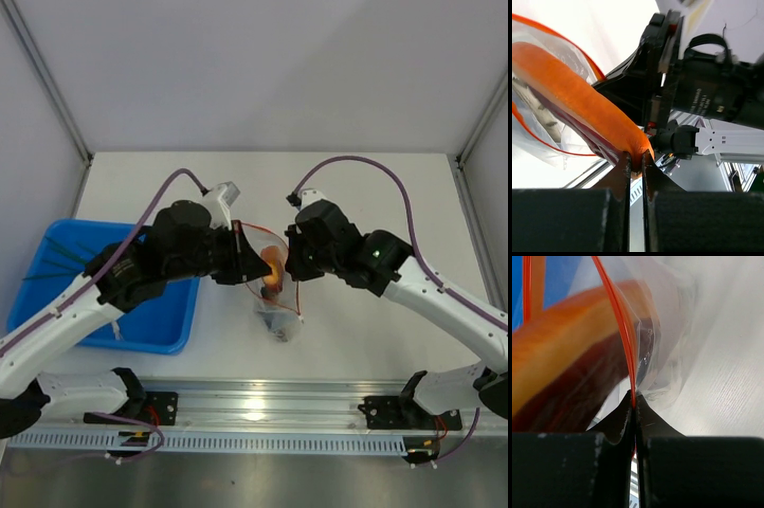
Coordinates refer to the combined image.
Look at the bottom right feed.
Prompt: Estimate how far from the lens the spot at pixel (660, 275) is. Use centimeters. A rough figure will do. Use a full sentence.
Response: Relative to the camera, the spot at pixel (660, 275) sits at a depth of 35 centimeters.

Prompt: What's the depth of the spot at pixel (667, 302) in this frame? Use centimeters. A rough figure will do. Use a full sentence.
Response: In this image, the depth of the spot at pixel (667, 302) is roughly 35 centimeters.

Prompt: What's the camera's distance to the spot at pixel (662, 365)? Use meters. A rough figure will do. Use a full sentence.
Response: The estimated depth of the spot at pixel (662, 365) from the camera is 0.37 meters.

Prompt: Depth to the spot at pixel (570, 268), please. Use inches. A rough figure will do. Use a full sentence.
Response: The spot at pixel (570, 268) is at a depth of 14 inches.

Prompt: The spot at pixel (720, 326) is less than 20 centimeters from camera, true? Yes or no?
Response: No.

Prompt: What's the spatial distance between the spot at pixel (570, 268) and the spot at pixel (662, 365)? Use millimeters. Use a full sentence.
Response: The 3D distance between the spot at pixel (570, 268) and the spot at pixel (662, 365) comes to 237 millimeters.

